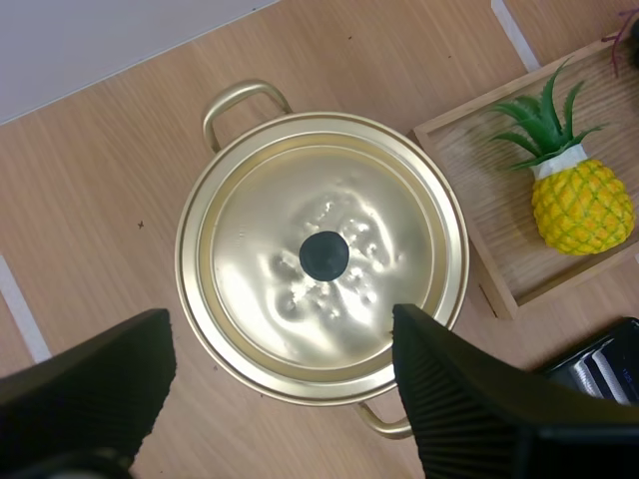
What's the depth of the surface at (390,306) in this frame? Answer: Roughly 22.7 cm from the viewpoint.
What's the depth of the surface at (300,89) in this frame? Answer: Roughly 31.2 cm from the viewpoint.
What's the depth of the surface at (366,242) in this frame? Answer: Roughly 22.7 cm from the viewpoint.
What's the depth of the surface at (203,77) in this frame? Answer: Roughly 30.8 cm from the viewpoint.
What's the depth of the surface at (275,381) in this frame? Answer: Roughly 22.0 cm from the viewpoint.
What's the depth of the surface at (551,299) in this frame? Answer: Roughly 28.6 cm from the viewpoint.
